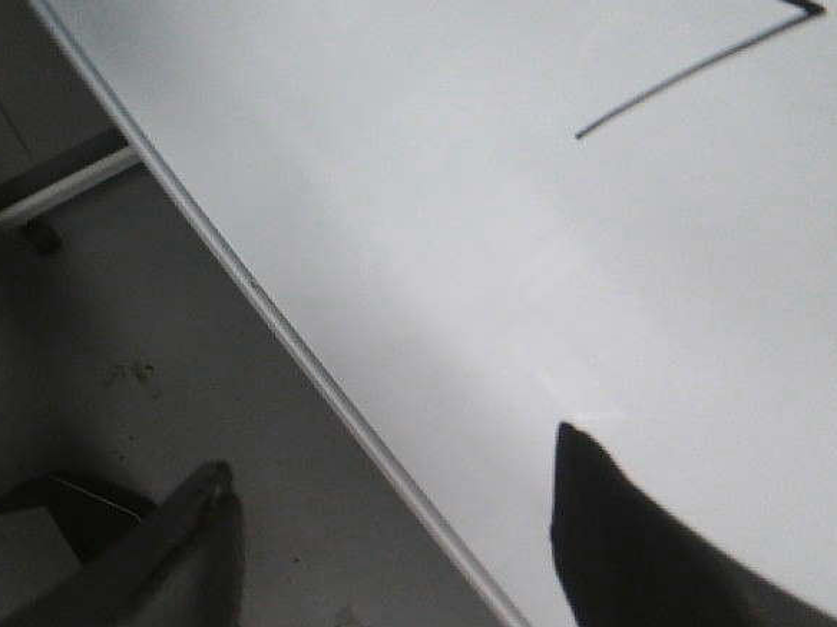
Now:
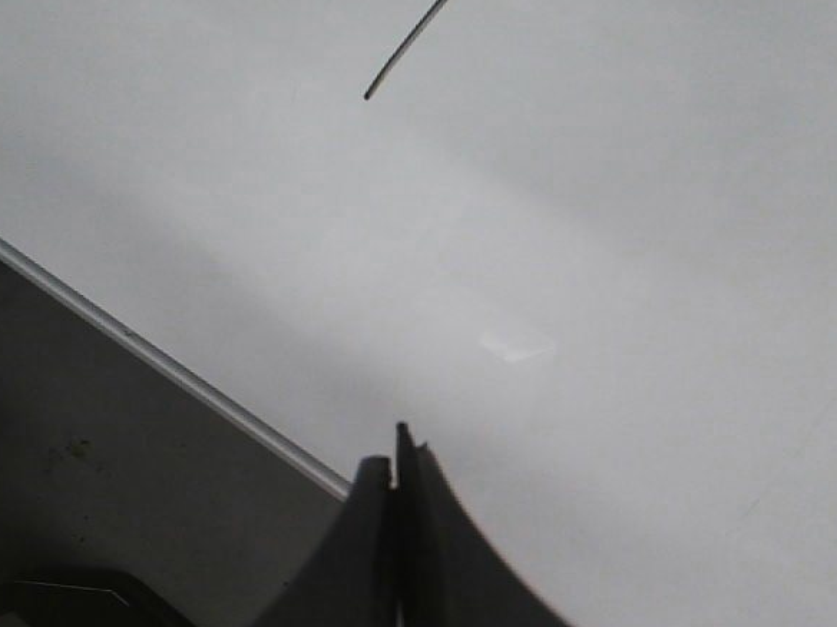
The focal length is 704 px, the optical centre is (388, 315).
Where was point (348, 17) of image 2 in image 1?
[589, 57]
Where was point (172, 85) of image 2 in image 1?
[385, 71]
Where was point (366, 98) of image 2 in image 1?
[577, 137]
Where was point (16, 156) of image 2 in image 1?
[208, 94]
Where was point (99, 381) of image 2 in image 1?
[179, 315]
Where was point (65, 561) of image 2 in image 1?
[100, 473]
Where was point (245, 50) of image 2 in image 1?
[471, 60]
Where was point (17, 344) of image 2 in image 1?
[117, 258]
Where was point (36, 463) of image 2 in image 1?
[101, 373]
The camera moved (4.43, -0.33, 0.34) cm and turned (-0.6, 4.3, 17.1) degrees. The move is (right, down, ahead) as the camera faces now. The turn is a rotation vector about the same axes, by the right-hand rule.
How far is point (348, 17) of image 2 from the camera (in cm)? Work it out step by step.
Same point in image 1: (589, 57)
Lens distortion: small
Without the rotation = (589, 57) rotated by (0.6, -4.3, -17.1) degrees = (450, 13)
Shift in x = 450 - 348 = 102 px
Pixels from centre = 450 - 388 = 62 px
Depth = (focal length · move right - pixels from centre · move ahead) / shift = (704 · 4.43 - 62 · 0.34) / 102 = (3118.72 - 21.08) / 102 = 3097.64 / 102 = 30.4 cm
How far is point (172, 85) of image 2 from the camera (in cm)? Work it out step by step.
Same point in image 1: (385, 71)
Lens distortion: small
Without the rotation = (385, 71) rotated by (0.6, -4.3, -17.1) degrees = (259, 81)
Shift in x = 259 - 172 = 87 px
Pixels from centre = 259 - 388 = -129 px
Depth = (focal length · move right - pixels from centre · move ahead) / shift = (704 · 4.43 - (-129) · 0.34) / 87 = (3118.72 - (-43.86)) / 87 = 3162.58 / 87 = 36.4 cm
